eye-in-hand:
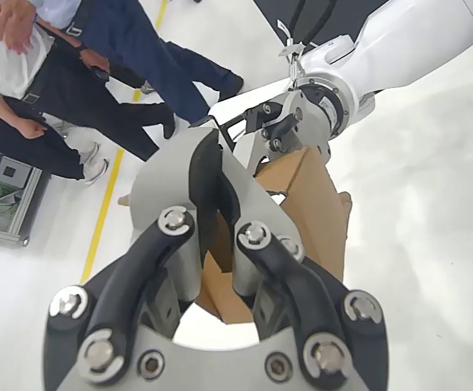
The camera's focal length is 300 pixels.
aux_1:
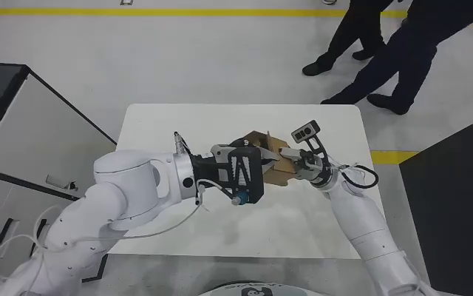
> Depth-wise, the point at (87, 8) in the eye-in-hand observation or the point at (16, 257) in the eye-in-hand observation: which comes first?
The point at (87, 8) in the eye-in-hand observation.
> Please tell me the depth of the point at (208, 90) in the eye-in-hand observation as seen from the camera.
1.87 m.
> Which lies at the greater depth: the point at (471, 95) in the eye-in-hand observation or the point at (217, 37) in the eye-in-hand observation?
The point at (217, 37) in the eye-in-hand observation.
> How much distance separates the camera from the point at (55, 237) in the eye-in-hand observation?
2.39 m.
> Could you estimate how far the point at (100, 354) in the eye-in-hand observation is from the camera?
0.07 m.
